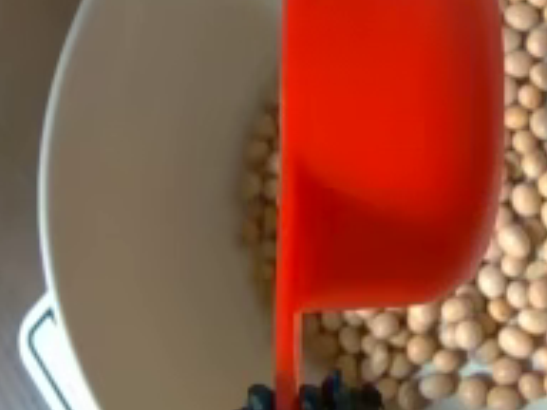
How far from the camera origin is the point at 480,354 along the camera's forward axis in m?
0.216

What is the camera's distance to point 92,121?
20.6 cm

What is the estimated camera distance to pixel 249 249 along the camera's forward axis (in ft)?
0.792

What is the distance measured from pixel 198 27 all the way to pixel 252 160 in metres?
0.041

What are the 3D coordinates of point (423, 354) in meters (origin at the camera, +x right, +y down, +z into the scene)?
(0.035, 0.035, 0.220)

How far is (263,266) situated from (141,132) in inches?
1.96

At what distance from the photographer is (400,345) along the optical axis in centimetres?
22.5

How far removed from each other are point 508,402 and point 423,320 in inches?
1.04

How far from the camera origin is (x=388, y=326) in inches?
8.89

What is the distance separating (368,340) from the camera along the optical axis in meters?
0.228

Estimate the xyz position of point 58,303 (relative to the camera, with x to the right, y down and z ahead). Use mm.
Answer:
(-45, 20, 197)

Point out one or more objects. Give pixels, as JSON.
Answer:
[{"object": "scoop", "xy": [388, 109]}]

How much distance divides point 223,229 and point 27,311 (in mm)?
118

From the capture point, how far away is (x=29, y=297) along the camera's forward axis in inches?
12.81

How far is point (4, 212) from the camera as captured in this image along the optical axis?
332 mm
